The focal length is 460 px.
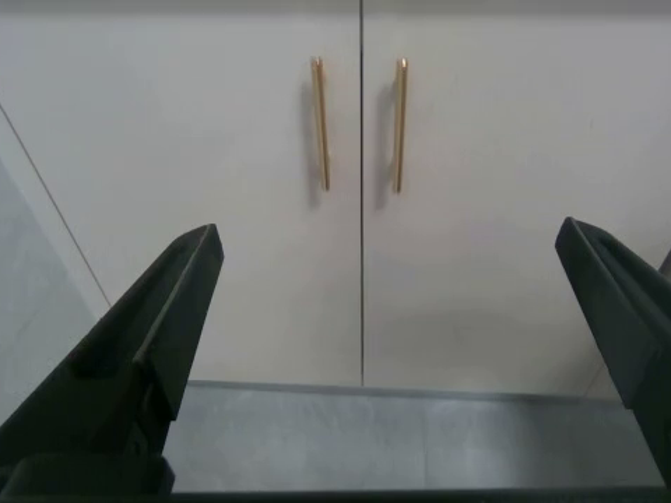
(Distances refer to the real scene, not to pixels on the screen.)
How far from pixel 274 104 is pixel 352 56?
9.1cm

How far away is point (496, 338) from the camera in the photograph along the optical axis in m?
0.677

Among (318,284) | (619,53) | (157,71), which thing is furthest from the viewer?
(318,284)

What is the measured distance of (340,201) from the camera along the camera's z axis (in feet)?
1.738

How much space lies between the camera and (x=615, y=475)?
0.750 metres

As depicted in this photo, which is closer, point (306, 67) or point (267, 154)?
point (306, 67)

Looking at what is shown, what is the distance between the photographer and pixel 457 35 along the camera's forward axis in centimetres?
39.5

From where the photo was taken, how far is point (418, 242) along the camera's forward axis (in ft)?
1.840

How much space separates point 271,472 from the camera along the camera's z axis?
0.784 metres

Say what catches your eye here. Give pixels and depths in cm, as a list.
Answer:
- cabinet doors (248,266): 61.5 cm

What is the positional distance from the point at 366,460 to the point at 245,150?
1.892 feet

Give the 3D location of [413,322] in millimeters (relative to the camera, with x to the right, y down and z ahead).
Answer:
(114, 103, 667)

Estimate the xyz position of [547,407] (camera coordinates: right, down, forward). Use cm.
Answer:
(39.9, 29.3, 83.4)

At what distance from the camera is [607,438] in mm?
790

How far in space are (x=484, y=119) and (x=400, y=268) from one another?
8.79 inches

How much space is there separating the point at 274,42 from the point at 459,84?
0.174 m

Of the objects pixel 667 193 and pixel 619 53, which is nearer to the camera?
pixel 619 53

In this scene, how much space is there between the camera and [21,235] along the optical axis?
1.876 ft
